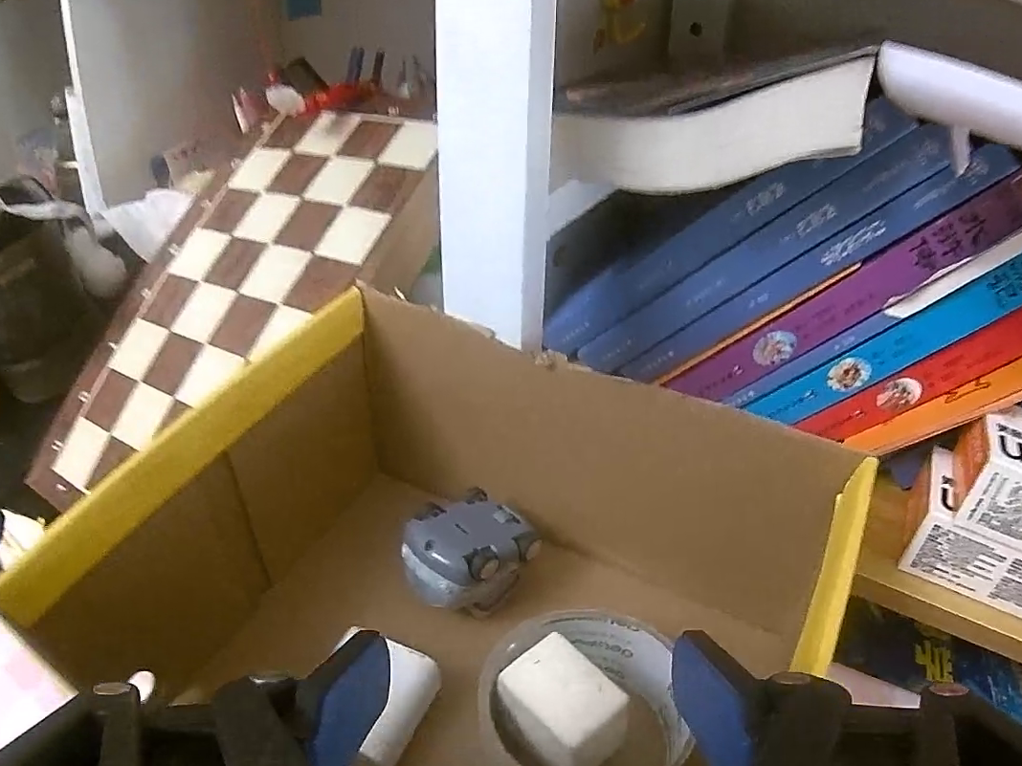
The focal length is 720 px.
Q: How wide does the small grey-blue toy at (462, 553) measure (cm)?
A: I'd estimate 5.2 cm.
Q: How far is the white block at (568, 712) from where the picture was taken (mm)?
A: Close to 234 mm.
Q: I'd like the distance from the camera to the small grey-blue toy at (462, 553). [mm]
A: Close to 290 mm.
